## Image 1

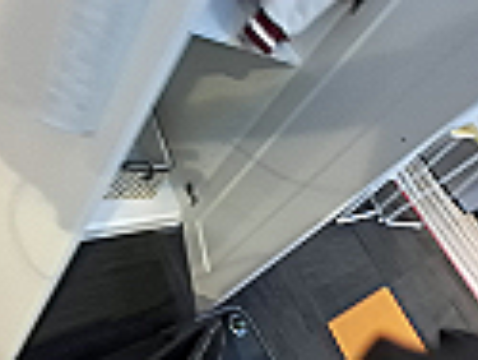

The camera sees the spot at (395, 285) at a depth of 1.9 metres.
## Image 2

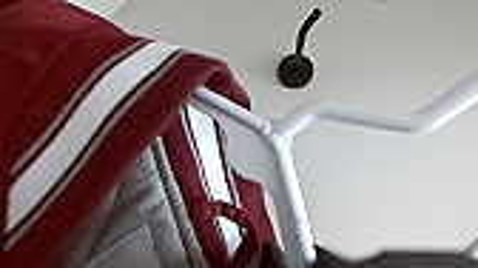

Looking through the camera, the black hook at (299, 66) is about 0.3 metres away.
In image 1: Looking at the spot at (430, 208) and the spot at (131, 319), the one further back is the spot at (430, 208).
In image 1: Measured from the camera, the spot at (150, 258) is 1.2 metres away.
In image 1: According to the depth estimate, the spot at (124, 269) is 1.2 metres from the camera.
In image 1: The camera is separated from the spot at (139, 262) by 1.2 metres.
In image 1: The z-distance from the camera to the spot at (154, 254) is 1.3 metres.
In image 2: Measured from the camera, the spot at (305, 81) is 0.3 metres away.
